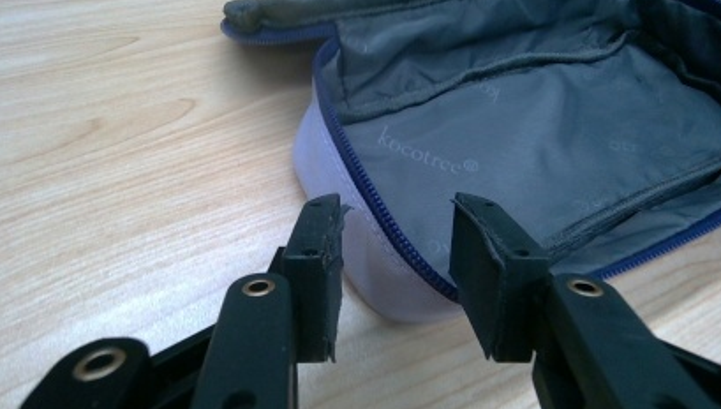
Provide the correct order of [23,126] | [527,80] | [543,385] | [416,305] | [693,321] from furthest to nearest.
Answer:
[527,80] > [23,126] > [693,321] > [416,305] > [543,385]

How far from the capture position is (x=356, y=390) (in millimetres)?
118

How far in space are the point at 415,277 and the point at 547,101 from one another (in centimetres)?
15.0

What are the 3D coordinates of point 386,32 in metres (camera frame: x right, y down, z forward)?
(0.012, -0.080, 0.178)

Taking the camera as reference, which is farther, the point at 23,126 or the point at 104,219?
the point at 23,126

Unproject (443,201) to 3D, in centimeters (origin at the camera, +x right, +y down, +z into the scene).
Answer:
(3.4, -0.1, 15.9)

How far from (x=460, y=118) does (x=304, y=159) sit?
84 millimetres

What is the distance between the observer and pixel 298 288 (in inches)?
2.95

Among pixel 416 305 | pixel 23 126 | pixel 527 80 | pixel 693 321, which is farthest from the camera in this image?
pixel 527 80

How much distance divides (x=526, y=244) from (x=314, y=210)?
4.6 centimetres

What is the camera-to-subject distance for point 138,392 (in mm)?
55

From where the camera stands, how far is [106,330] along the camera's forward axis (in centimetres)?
12.3

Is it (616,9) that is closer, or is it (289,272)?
(289,272)

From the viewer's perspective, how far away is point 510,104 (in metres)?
0.196

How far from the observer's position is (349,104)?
182mm

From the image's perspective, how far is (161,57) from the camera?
204 millimetres

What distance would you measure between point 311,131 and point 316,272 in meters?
0.082

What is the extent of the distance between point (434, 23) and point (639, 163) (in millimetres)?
118

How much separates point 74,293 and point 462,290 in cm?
12.8

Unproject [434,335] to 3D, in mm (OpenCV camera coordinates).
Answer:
(25, 45, 130)

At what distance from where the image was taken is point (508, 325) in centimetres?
7.4

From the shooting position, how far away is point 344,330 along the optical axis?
0.128m

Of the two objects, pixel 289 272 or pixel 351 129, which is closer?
pixel 289 272
